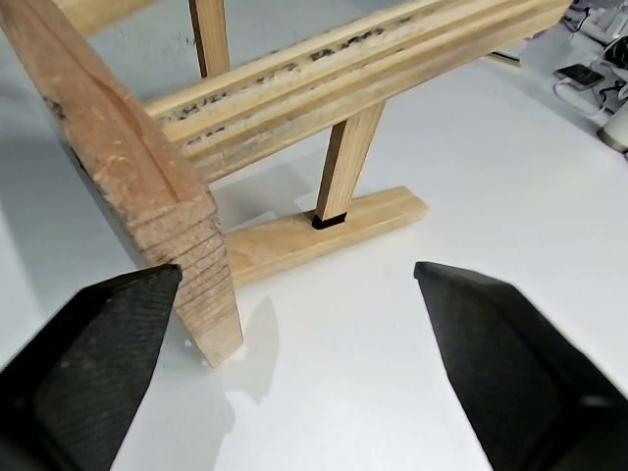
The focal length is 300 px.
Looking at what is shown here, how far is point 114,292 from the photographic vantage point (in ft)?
0.223

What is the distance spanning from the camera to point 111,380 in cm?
6.4

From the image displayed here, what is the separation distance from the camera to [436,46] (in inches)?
5.46

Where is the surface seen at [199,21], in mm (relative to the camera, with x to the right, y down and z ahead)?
(-86, -182, 234)

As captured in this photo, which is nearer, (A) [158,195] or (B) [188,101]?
(A) [158,195]

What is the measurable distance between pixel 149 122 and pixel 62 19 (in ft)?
0.260

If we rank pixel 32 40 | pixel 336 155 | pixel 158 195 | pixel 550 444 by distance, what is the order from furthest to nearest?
pixel 336 155 > pixel 32 40 > pixel 158 195 > pixel 550 444

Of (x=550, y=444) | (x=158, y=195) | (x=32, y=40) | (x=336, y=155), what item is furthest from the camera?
(x=336, y=155)

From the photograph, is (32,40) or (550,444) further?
(32,40)

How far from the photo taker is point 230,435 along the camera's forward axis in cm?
17.4

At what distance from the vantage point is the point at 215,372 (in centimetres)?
19.2

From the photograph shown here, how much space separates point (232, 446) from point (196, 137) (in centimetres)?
16.5

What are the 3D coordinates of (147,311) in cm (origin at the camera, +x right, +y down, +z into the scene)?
(-4.3, 1.6, 7.9)

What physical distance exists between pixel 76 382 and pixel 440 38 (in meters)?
0.180

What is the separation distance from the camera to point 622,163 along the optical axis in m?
0.455

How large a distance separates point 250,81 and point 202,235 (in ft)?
0.215

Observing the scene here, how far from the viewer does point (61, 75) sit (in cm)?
10.3

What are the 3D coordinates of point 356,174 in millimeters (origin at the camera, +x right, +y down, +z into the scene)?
(33, -55, 210)

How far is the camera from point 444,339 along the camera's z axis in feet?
0.281

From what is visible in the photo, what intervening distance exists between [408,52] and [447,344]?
127 mm

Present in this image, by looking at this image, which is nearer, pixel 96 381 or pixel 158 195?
pixel 96 381

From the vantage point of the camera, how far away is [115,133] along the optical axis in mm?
93

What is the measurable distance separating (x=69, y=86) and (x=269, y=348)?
0.171 metres
